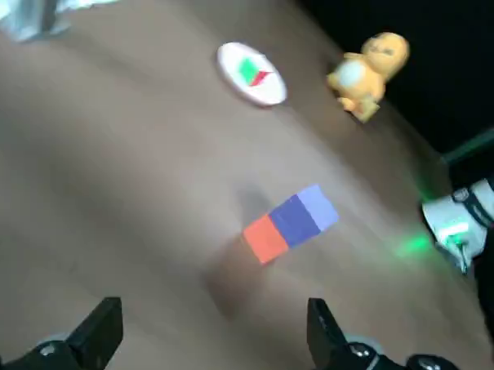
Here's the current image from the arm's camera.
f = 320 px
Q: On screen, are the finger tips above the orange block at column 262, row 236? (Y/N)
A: N.
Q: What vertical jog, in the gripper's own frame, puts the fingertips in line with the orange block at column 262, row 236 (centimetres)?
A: Down: 4.7 centimetres.
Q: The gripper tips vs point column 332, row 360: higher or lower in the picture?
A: Higher.
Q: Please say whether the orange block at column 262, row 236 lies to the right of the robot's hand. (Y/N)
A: Y.
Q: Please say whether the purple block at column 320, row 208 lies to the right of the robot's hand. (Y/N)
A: Y.
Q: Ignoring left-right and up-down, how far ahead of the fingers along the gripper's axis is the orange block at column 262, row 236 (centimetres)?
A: 33.0 centimetres.
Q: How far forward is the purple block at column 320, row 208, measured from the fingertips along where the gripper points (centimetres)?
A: 28.8 centimetres.
